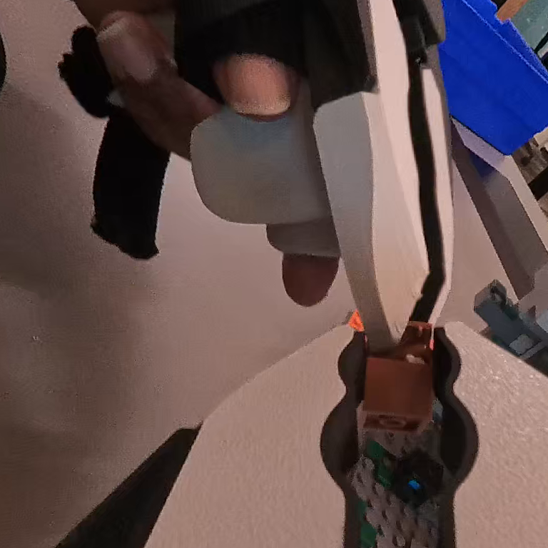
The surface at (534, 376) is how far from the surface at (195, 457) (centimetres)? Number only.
6.1
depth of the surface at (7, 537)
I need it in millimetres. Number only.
152
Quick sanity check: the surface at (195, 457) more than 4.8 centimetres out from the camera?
Yes.
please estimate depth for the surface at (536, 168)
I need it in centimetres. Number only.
454.3
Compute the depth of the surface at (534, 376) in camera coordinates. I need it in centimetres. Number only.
9.8
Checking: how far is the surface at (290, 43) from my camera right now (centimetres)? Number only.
13.9
